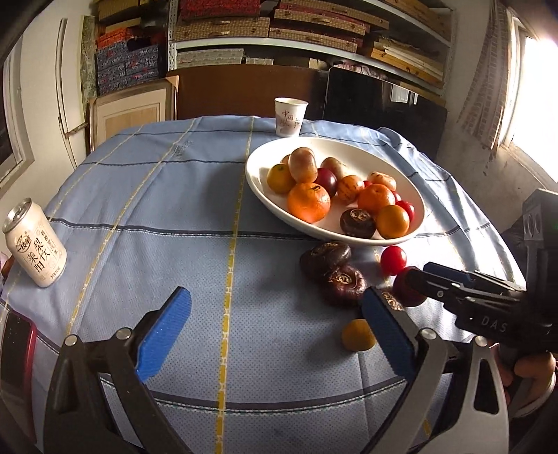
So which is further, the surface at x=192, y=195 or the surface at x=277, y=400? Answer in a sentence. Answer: Of the surface at x=192, y=195 and the surface at x=277, y=400, the one with the larger depth is the surface at x=192, y=195.
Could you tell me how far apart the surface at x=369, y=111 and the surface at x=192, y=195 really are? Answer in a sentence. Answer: The real-world distance between the surface at x=369, y=111 and the surface at x=192, y=195 is approximately 1.241 m.
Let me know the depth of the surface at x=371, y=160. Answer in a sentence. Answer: In camera coordinates, the surface at x=371, y=160 has a depth of 0.345 m.
